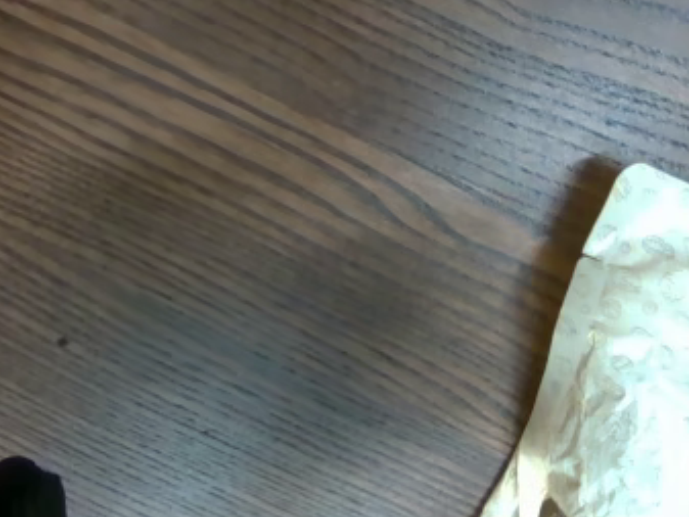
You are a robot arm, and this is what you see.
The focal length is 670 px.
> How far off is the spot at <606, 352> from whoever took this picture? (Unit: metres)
0.170
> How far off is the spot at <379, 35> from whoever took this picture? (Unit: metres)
0.190
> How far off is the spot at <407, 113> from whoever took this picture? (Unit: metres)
0.194
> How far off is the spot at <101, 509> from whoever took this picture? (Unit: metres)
0.228
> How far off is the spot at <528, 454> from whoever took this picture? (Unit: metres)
0.202
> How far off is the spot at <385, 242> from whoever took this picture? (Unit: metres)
0.202
